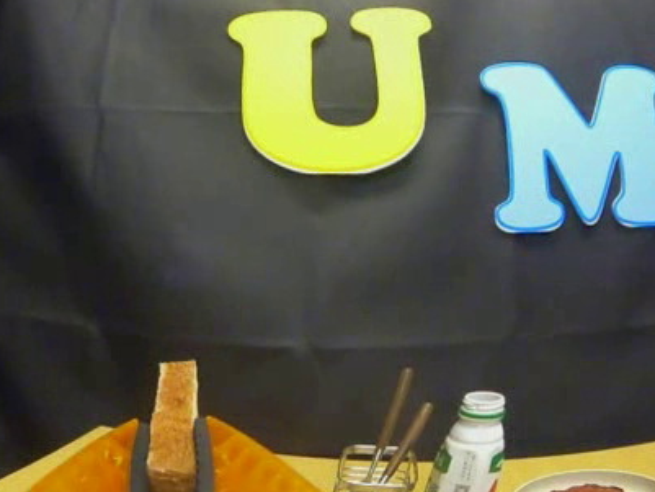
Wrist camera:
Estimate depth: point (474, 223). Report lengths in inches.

30.7 inches

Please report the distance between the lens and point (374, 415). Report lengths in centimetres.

75.5 centimetres

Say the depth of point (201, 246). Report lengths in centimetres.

77.0 centimetres

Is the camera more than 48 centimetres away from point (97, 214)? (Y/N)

Y

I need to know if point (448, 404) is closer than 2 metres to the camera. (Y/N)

Y

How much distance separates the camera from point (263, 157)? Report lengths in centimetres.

78.7 centimetres

